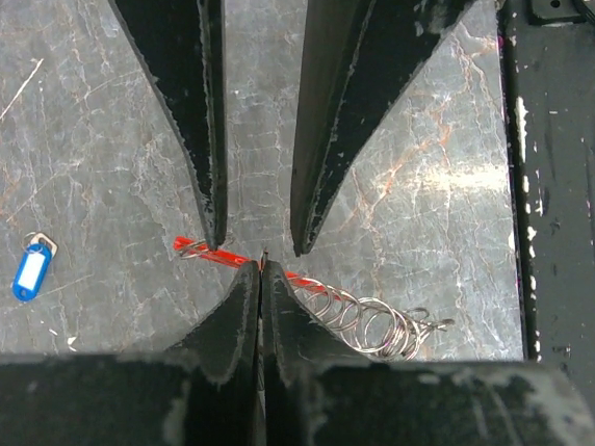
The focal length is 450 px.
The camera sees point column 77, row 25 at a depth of 37.1 cm.
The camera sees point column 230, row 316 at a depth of 9.5 cm.
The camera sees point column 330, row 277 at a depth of 32.6 cm.
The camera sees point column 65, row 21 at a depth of 37.3 cm.
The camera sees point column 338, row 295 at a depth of 32.3 cm.
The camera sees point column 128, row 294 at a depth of 34.2 cm.
